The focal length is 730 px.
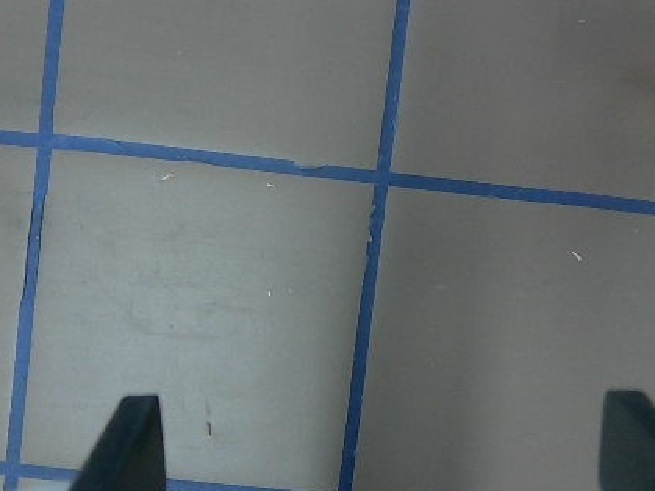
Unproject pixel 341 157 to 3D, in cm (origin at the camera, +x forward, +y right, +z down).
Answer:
(52.0, 1.0, -6.3)

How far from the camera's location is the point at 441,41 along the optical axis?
1.698 feet

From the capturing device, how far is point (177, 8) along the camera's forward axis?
51.0cm

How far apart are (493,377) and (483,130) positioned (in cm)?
17.9

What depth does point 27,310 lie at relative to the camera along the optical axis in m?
0.520

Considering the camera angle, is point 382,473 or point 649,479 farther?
point 382,473

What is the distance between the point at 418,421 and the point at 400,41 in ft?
0.898

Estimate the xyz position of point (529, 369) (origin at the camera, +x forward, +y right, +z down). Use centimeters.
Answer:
(53.4, 14.7, 9.0)

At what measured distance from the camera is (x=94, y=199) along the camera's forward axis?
0.516 metres

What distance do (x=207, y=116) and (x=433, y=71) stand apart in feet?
0.539

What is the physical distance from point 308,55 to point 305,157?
0.072m

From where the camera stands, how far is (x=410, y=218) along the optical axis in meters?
0.524

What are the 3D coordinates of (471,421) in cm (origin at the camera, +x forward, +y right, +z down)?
(53.5, 10.5, 12.8)

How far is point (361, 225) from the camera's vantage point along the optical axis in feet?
1.718

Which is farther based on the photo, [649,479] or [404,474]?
[404,474]

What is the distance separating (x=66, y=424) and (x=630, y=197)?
438 mm

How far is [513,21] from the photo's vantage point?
0.518 m

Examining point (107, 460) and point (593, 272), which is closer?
point (107, 460)

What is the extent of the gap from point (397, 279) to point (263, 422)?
142 millimetres

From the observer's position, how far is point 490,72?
0.520 metres

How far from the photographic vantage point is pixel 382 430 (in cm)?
53.3
